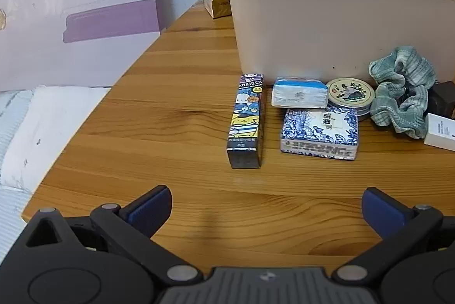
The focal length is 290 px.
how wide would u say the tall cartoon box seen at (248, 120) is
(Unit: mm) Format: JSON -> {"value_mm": 26}
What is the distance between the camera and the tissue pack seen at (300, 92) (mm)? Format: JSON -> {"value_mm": 246}
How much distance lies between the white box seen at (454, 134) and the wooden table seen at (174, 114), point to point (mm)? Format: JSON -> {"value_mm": 286}
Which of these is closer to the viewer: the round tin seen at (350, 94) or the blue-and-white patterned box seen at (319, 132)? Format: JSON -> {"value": "blue-and-white patterned box"}
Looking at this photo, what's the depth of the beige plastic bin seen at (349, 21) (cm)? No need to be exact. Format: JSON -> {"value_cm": 26}
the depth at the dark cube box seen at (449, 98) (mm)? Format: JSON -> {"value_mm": 249}
